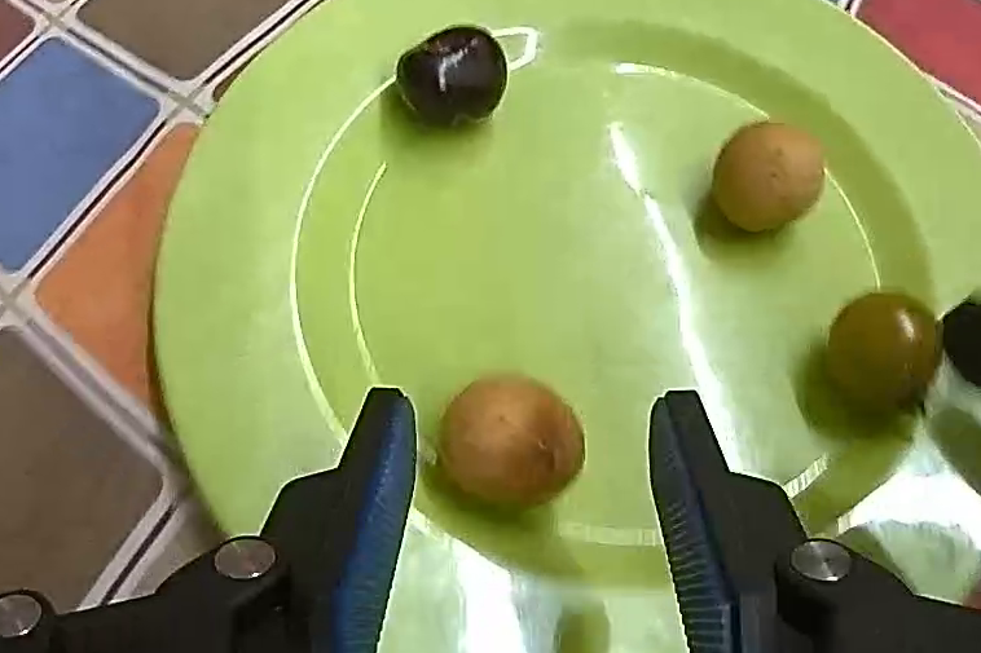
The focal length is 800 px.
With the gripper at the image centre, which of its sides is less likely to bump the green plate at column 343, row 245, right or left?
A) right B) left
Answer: A
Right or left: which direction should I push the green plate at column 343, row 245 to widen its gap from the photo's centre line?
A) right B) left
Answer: B
